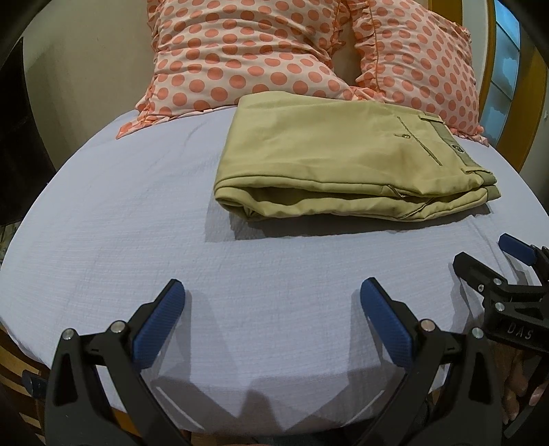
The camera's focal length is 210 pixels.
I need to know which is nearer the camera, the point at (x=271, y=386) or the point at (x=235, y=173). The point at (x=271, y=386)
How far back from the lens is the point at (x=323, y=246) (cm)? 13.6 cm
Given the point at (x=200, y=163) and the point at (x=355, y=92), return the one closer to the camera. The point at (x=200, y=163)
When you look at this picture and think about how far things are from the camera, which would you say is nearer, the point at (x=216, y=86) or the point at (x=276, y=225)? The point at (x=276, y=225)
The point at (x=216, y=86) and the point at (x=323, y=246): distance (cm)? 32.9 cm
Report the point-to-point distance between the point at (x=200, y=163) and the point at (x=355, y=92). Measure in cm. 37.7 cm
Measure the straight-line distance from the point at (x=235, y=173) to the point at (x=276, y=225). Measure in cm. 4.7 cm
